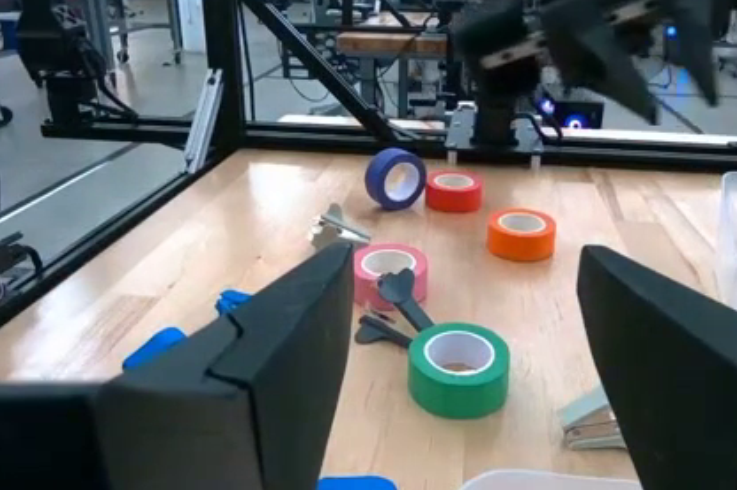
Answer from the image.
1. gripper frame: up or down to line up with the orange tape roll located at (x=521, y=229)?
down
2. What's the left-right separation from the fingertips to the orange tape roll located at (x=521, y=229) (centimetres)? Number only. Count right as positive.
8.0
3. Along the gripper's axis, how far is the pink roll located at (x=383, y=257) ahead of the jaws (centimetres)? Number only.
31.3
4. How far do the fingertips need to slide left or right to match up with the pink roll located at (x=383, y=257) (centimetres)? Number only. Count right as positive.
-4.1
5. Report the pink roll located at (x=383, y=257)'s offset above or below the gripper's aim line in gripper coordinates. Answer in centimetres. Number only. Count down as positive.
16.7
